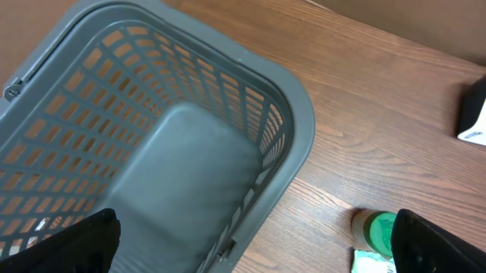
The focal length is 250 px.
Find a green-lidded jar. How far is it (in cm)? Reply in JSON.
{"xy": [372, 224], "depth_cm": 37.6}
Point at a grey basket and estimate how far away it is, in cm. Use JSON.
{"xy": [157, 124], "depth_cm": 50.4}
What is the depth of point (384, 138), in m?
0.488
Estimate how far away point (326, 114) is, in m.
0.510
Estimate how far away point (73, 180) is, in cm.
39.8
